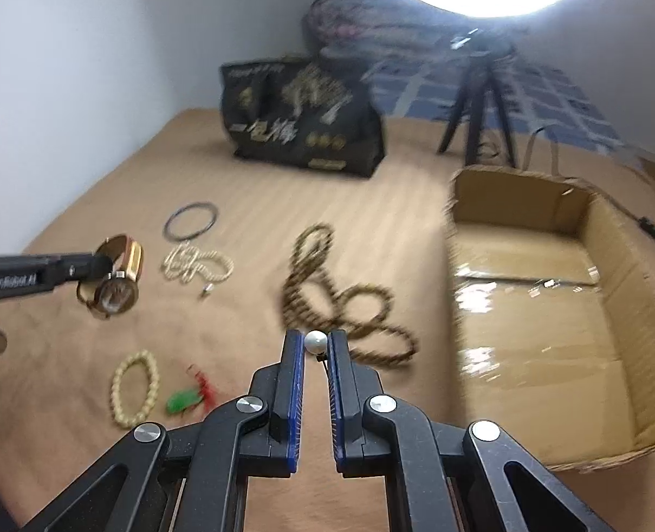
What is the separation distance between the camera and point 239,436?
6.8 cm

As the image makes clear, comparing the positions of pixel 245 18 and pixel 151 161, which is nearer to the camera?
pixel 151 161

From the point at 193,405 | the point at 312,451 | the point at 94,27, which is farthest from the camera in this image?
the point at 94,27

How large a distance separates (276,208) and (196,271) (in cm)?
12.0

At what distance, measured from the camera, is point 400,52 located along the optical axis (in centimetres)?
93.4

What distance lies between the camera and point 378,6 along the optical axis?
0.84 meters

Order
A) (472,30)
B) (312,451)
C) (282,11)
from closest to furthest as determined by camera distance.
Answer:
(312,451), (472,30), (282,11)

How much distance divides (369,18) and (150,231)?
3.263 feet

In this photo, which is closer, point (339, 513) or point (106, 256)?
point (339, 513)

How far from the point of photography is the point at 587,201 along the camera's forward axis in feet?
0.86

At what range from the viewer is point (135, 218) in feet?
1.30

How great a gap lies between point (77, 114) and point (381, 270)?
0.58m

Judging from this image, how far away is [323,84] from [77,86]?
44.9 centimetres

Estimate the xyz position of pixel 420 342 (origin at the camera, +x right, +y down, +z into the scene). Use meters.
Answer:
(0.070, 0.058, 0.240)

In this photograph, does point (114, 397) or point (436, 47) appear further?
point (436, 47)

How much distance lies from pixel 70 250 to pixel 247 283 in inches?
11.72

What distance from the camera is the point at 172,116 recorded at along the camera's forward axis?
0.64 meters

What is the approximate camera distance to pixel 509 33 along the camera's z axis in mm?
730

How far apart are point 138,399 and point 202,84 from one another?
0.73 metres

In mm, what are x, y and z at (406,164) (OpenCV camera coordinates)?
(107, -135, 426)

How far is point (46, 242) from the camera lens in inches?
15.30

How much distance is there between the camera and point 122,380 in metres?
0.23

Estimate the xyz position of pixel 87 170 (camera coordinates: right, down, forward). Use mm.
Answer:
(-446, -173, 484)
